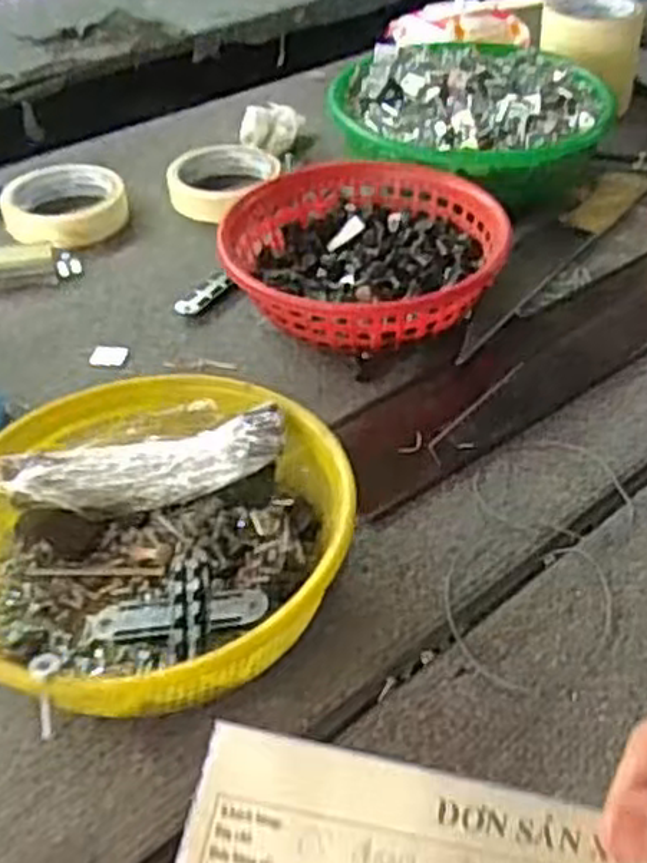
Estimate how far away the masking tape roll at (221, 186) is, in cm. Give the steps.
Opposite edges: (165, 173), (281, 172)
True size ≈ 9.7 cm
Size in pixels = √((281 − 165)² + (173 − 172)²) = 116 px
Focal length ≈ 950 px
Depth = focal length × true size ÷ size in pixels = 950 × 9.7 ÷ 116 = 79.4 cm
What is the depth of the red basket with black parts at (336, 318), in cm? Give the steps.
Opposite edges: (216, 249), (512, 249)
True size ≈ 20.7 cm
Size in pixels = 512 − 216 = 296 px
Depth = focal length × true size ÷ size in pixels = 950 × 20.7 ÷ 296 = 66.4 cm
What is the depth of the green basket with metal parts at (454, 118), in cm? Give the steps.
Opposite edges: (331, 81), (587, 173)
True size ≈ 22.7 cm
Size in pixels = √((587 − 331)² + (173 − 81)²) = 272 px
Depth = focal length × true size ÷ size in pixels = 950 × 22.7 ÷ 272 = 79.3 cm
